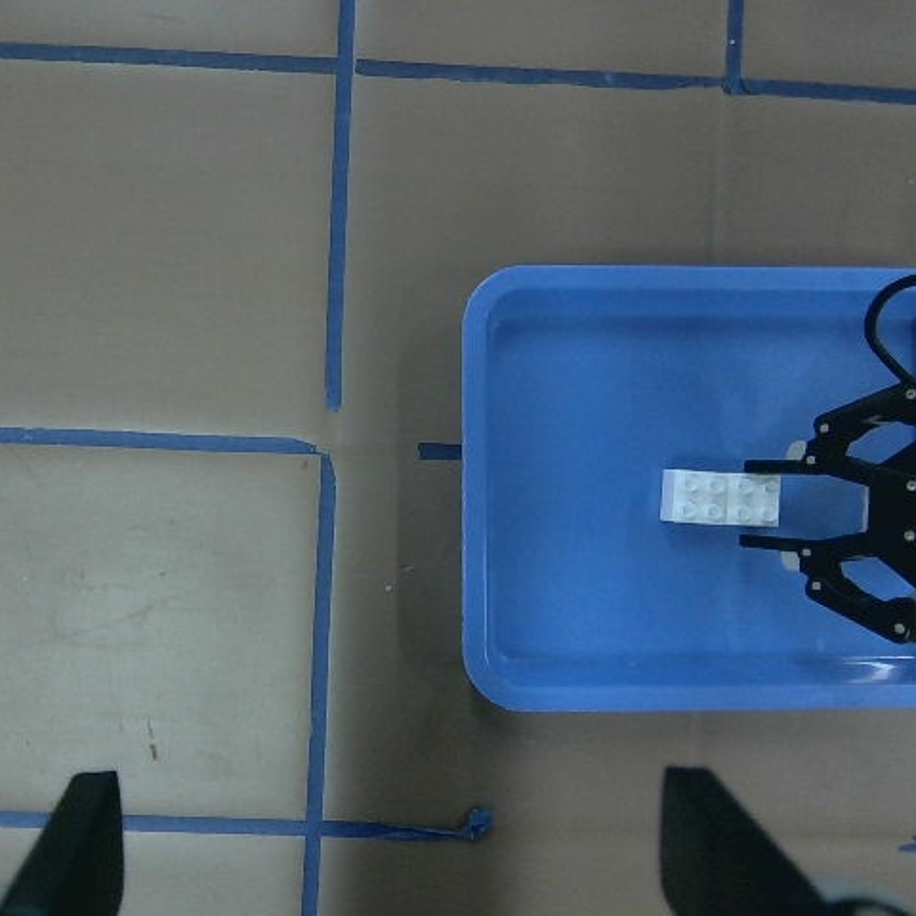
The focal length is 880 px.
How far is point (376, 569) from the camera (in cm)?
55.8
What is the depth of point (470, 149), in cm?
56.1
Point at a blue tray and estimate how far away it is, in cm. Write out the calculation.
Location: (609, 376)
Edge pixels: (698, 268), (698, 708)
Apparent size = 708 − 268 = 440 px
True size ≈ 26.4 cm
Distance = focal length × true size ÷ apparent size = 880 × 26.4 ÷ 440 = 52.8 cm
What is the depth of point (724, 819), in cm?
12.6
